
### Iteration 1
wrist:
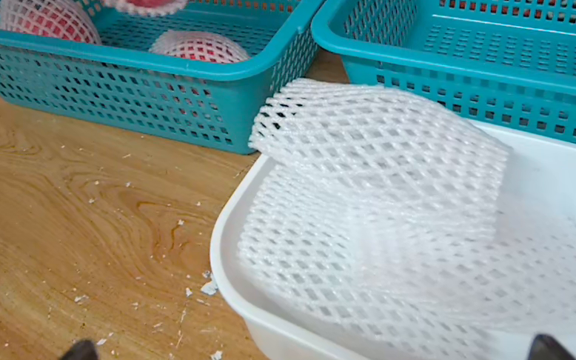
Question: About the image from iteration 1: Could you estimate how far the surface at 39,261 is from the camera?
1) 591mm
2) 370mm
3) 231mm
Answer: 2


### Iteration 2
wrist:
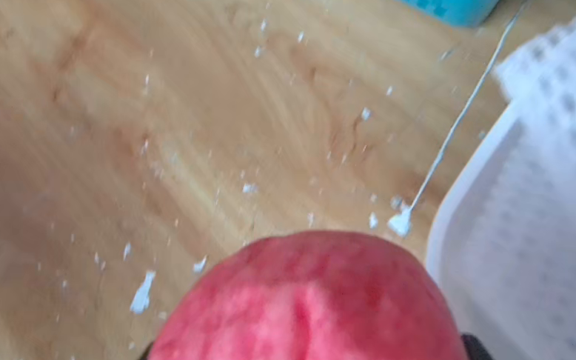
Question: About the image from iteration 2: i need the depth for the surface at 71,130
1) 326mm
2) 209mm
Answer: 1

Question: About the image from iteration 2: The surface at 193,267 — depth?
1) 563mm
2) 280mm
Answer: 2

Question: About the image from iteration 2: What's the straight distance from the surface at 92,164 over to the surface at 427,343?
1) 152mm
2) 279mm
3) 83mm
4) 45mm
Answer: 2

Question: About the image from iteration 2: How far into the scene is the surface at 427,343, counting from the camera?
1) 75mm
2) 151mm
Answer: 1

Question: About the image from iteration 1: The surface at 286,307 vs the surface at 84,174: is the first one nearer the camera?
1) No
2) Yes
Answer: 2

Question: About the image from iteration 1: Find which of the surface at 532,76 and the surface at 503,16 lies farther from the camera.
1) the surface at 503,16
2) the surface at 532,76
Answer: 1

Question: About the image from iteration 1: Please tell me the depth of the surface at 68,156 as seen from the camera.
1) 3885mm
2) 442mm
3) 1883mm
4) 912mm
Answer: 2

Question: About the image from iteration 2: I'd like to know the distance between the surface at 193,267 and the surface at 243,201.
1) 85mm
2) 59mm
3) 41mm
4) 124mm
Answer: 3

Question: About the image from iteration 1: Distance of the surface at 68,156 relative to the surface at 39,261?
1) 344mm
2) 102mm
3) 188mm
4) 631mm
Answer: 2

